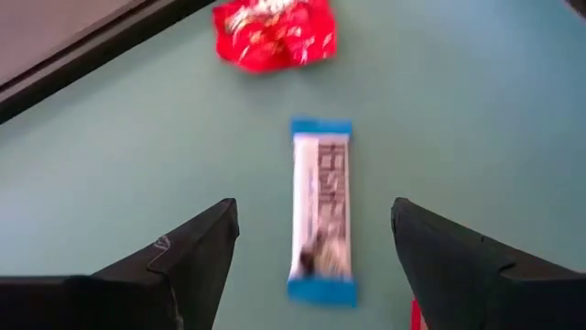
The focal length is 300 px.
**If you crop this photo from the top edge downward, is the red candy at x=273, y=32 the last of the two to be cut away, compared with the blue-and-white candy bar at x=322, y=209?**
no

**Which has less clearance from the photo's top edge, the blue-and-white candy bar at x=322, y=209 or the red candy at x=273, y=32?**
the red candy

